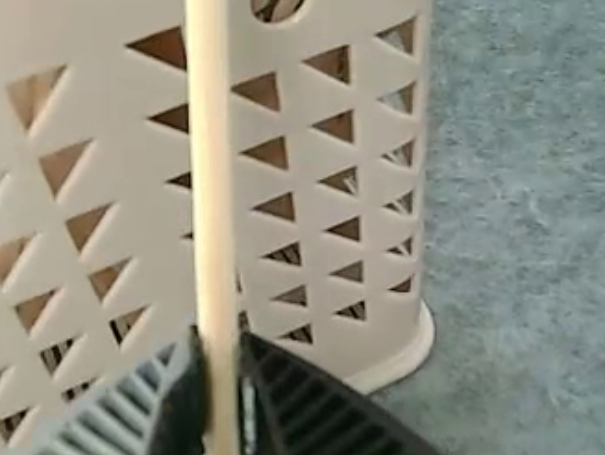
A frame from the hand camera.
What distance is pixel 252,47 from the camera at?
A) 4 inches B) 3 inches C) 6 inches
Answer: C
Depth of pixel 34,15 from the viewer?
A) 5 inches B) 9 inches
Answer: A
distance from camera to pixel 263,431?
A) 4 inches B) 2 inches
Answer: A
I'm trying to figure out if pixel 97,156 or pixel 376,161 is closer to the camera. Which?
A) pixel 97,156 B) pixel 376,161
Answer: A
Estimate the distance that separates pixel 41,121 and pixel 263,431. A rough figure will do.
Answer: 3 inches
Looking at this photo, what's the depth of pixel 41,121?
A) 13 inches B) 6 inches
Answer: B
